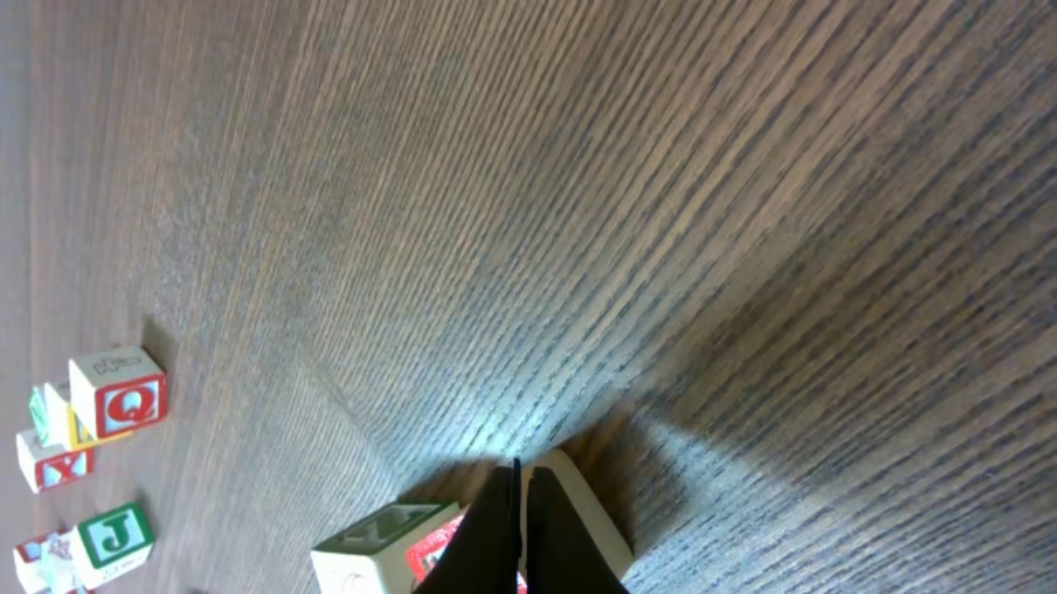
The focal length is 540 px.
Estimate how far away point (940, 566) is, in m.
0.084
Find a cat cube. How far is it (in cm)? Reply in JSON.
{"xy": [119, 395], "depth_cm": 24.5}
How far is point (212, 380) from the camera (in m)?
0.229
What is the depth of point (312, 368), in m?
0.181
